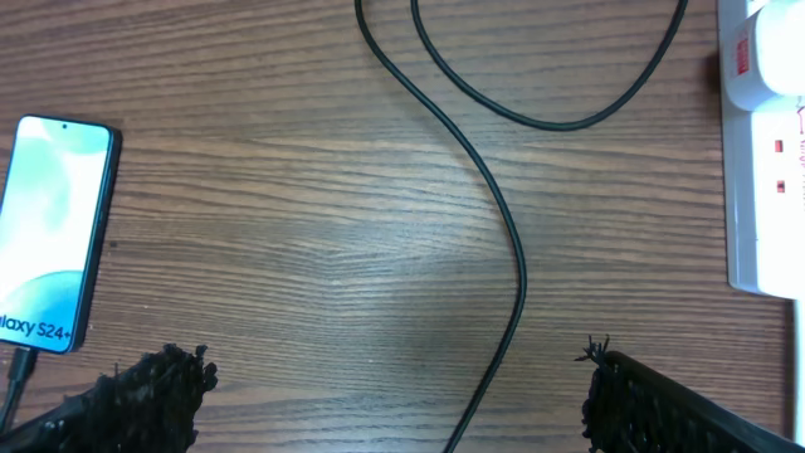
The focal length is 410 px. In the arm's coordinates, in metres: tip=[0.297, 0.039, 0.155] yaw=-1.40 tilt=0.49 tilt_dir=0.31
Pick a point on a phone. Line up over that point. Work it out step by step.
Phone: at (66, 151)
Spot straight below the gripper: (419, 293)
Offset right in the image ≈ -0.245 m
Offset up in the image ≈ 0.094 m
Image right, in the arm's axes = (cos(yaw), sin(yaw)) = (cos(-1.40), sin(-1.40)) = (0.170, -0.985)
Image up, in the arm's axes = (-sin(yaw), cos(yaw)) = (0.985, 0.170)
Move = offset right × image right + offset up × image up = -0.245 × (0.170, -0.985) + 0.094 × (0.985, 0.170) = (0.051, 0.257) m
Goal = tip + move = (0.297, 0.039) + (0.051, 0.257) = (0.348, 0.296) m
Length of the move = √(0.051² + 0.257²) = 0.262 m
Lined up to begin with (within 0.02 m)? 0.262 ≥ 0.02, so no
